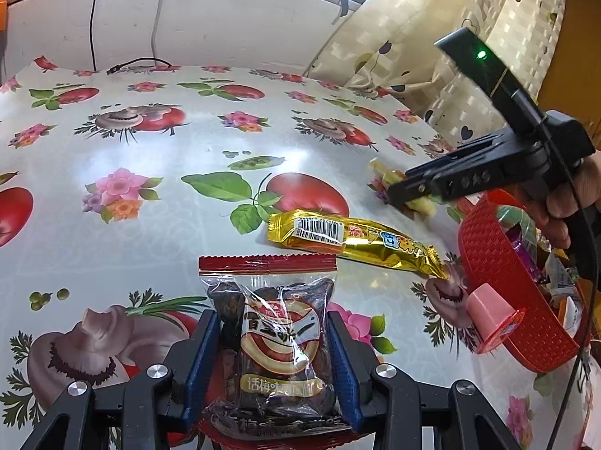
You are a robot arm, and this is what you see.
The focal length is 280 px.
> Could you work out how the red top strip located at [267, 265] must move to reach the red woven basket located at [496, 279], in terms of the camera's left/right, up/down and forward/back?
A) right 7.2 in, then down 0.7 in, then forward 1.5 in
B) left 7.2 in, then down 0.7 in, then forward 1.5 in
A)
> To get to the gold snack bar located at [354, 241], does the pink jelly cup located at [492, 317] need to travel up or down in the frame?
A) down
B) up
B)
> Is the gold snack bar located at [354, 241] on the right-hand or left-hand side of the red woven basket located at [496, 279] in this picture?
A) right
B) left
B)
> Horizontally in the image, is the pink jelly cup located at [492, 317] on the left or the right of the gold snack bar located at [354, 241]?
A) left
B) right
B)
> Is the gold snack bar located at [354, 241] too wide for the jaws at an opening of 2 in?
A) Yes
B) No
B)
